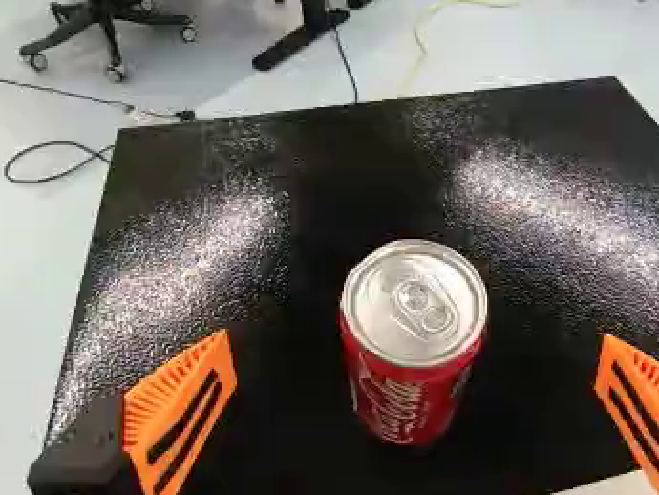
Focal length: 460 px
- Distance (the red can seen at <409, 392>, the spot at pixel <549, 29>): 240.7 centimeters.
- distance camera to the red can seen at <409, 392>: 17.8 centimeters.
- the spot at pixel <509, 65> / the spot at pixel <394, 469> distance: 201.5 centimeters.
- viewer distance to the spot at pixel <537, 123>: 38.8 centimeters.
